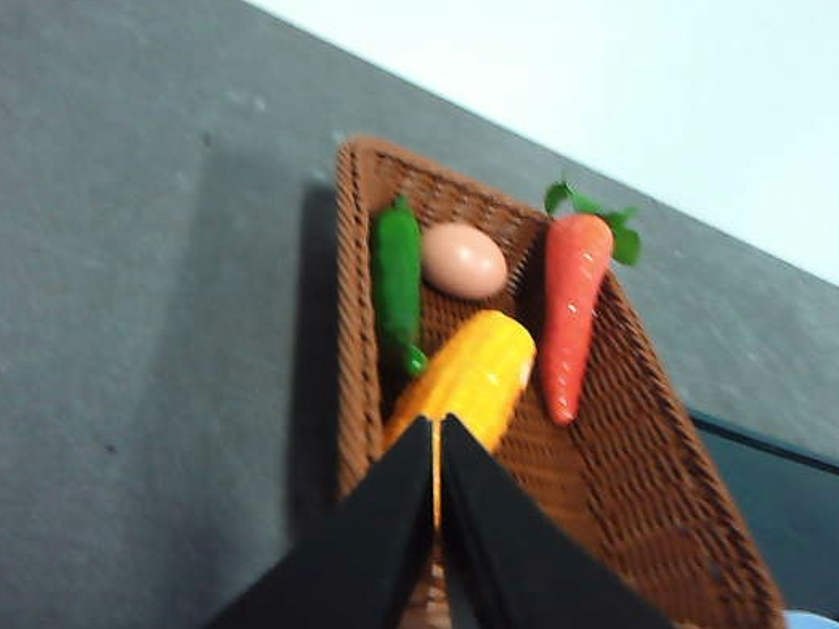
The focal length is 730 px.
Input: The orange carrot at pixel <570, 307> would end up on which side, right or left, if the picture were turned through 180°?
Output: left
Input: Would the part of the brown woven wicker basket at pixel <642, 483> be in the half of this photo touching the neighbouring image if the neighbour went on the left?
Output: no
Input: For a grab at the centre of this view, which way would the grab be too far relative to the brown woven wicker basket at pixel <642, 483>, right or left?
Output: left
